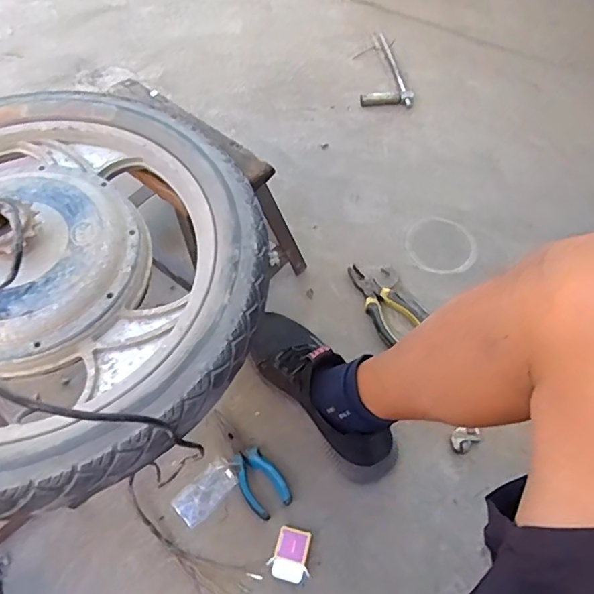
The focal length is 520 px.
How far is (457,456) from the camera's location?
28.37 inches

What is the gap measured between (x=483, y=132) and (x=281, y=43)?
0.466m

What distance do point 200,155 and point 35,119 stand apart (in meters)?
0.196

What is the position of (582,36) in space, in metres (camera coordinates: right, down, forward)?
(0.595, -0.542, 1.072)

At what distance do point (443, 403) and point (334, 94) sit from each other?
0.775 m

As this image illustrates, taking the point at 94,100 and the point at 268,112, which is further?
the point at 268,112

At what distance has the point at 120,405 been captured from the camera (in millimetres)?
415

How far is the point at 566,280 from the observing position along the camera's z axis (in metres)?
0.323

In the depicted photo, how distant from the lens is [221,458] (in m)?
0.710

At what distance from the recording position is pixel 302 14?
3.666 feet

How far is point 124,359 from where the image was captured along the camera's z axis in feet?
1.523

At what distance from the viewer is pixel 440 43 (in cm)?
104.4

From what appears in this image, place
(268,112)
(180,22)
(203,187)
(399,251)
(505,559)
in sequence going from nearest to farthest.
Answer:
(505,559) → (203,187) → (399,251) → (268,112) → (180,22)

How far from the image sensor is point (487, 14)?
1111 millimetres

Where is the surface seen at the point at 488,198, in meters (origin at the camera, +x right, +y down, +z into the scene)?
(0.342, -0.177, 0.921)

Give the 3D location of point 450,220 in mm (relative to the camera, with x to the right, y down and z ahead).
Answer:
(273, -135, 917)

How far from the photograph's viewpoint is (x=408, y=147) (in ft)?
3.235

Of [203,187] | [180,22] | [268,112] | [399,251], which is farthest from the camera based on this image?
[180,22]

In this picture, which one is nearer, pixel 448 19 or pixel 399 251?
pixel 399 251

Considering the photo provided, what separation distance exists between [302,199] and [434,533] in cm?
57.3

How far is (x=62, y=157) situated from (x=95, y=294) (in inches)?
8.17

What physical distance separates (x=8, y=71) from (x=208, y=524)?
976 mm

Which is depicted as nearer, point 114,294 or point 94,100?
point 114,294
